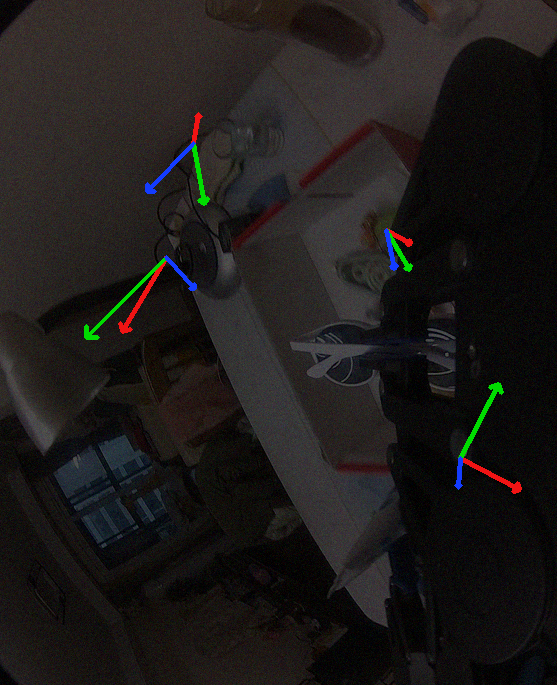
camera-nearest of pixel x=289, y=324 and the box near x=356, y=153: the box near x=356, y=153
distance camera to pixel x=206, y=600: 312.0 centimeters
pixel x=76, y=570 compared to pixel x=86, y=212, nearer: pixel x=86, y=212
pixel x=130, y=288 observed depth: 48.4 centimeters
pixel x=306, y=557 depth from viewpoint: 275.1 centimeters
